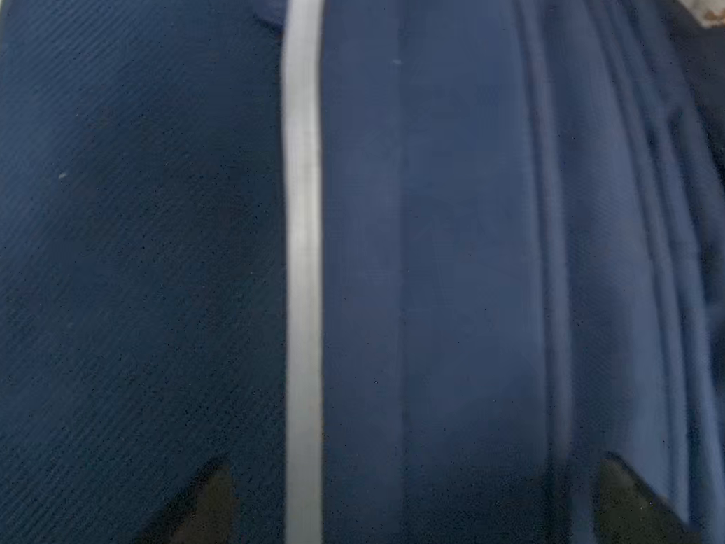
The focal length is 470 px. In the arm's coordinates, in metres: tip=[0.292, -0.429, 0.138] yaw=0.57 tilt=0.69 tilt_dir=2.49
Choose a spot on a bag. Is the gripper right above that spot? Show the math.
Bag: pixel (262, 162)
Going straight down, the gripper lands at: (478, 386)
Gap right in the picture ≈ -0.038 m
Gap up in the picture ≈ 0.066 m
Picture right, in the arm's axes = (cos(yaw), sin(yaw)) = (cos(0.57), sin(0.57)) = (0.842, 0.540)
Picture up, in the arm's axes = (-sin(yaw), cos(yaw)) = (-0.540, 0.842)
Move = gap right × picture right + gap up × picture up = -0.038 × (0.842, 0.540) + 0.066 × (-0.540, 0.842) = (-0.068, 0.035) m
Target = tip + move = (0.292, -0.429) + (-0.068, 0.035) = (0.224, -0.394) m
Distance to move = √((-0.068)² + 0.035²) = 0.076 m
Lined up (within 0.02 m)? 0.076 ≥ 0.02, so no
